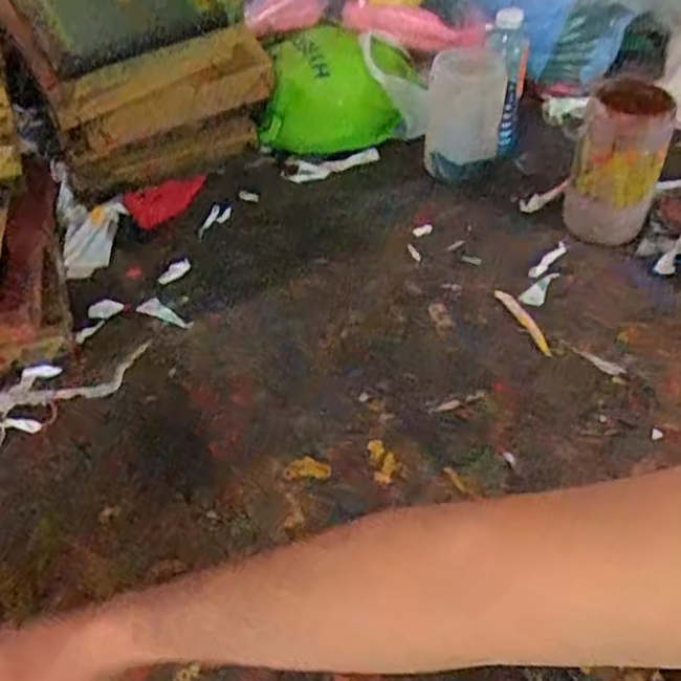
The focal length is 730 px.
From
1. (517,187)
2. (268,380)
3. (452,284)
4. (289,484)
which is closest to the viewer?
(289,484)

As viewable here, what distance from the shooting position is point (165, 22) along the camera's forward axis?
2.684 feet

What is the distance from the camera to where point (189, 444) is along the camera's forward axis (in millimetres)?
672

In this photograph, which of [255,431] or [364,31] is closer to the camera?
[255,431]

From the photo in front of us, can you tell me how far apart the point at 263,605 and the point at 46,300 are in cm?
47.3

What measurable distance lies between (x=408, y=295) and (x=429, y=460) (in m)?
0.22

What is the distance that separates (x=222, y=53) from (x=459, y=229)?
1.121 ft

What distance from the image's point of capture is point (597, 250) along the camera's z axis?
83.7 cm

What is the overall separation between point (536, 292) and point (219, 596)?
0.51m

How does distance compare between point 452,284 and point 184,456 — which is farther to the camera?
point 452,284

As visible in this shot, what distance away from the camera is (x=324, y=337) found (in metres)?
0.74

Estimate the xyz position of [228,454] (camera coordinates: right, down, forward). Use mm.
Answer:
(-101, 103, 661)

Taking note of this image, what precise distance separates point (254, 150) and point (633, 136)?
1.503ft

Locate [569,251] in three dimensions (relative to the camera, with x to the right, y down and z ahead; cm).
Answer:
(26.3, -10.2, 83.6)

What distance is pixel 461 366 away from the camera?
0.72 meters

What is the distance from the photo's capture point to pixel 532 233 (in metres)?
0.86

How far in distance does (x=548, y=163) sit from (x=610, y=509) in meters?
0.74

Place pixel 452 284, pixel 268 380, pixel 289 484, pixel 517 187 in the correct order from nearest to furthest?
pixel 289 484 < pixel 268 380 < pixel 452 284 < pixel 517 187

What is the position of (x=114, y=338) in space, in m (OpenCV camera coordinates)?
(-0.239, -0.002, 0.770)

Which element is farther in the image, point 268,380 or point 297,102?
point 297,102

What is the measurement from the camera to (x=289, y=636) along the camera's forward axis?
0.42 m

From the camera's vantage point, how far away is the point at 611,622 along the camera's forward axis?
0.31 meters

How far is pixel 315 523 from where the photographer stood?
2.008 feet
